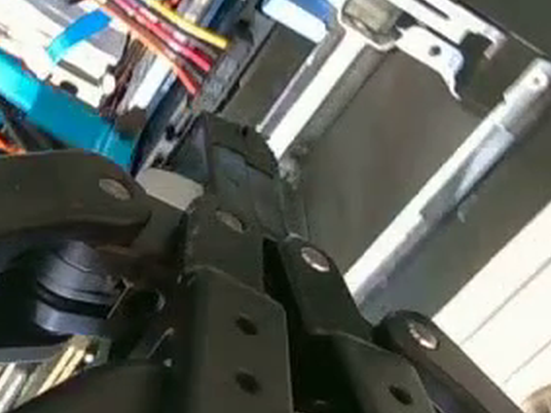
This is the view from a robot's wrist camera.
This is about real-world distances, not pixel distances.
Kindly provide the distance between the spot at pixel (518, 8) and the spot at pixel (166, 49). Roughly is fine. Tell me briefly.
Roughly 9 cm in a straight line.

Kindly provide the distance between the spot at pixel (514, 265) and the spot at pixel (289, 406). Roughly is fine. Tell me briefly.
Roughly 38 cm in a straight line.

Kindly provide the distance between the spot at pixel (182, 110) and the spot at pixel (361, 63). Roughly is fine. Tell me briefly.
Roughly 17 cm in a straight line.

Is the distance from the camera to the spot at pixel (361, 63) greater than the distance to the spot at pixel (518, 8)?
yes

